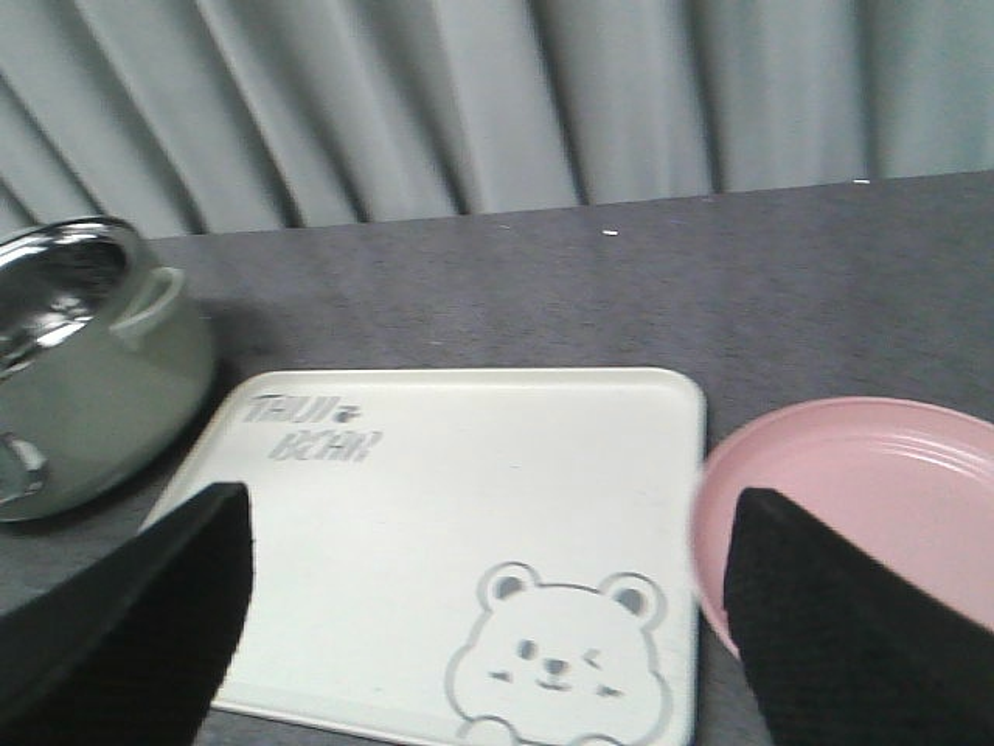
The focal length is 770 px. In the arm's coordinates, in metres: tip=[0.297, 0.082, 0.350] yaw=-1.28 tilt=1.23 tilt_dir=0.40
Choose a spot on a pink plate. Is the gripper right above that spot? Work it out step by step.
Pink plate: at (895, 473)
Spot straight below the gripper: below the image
Error right in the image ≈ 0.150 m
Error up in the image ≈ 0.208 m
Image right, in the arm's axes = (cos(yaw), sin(yaw)) = (cos(-1.28), sin(-1.28)) = (0.287, -0.958)
Image up, in the arm's axes = (-sin(yaw), cos(yaw)) = (0.958, 0.287)
Move = error right * image right + error up * image up = 0.150 * (0.287, -0.958) + 0.208 * (0.958, 0.287) = (0.242, -0.084) m
New position = tip + move = (0.297, 0.082) + (0.242, -0.084) = (0.539, -0.002) m
Length of the move = sqrt(0.242^2 + (-0.084)^2) = 0.256 m
Lined up (within 0.02 m)? 0.256 >= 0.02, so no
